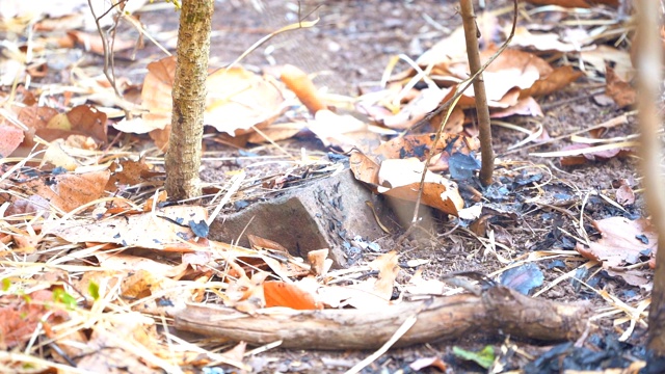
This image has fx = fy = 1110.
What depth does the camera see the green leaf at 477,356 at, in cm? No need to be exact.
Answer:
About 98 centimeters.
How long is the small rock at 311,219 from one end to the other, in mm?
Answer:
188 millimeters, roughly.
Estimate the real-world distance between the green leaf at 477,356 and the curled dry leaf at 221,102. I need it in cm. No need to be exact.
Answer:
roughly 63 centimeters
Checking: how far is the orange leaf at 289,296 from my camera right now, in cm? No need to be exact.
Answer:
Looks like 104 centimeters.
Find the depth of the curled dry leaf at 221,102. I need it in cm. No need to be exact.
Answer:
Around 149 centimeters.
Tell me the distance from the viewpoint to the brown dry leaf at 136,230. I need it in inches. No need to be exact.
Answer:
Somewhere near 45 inches.
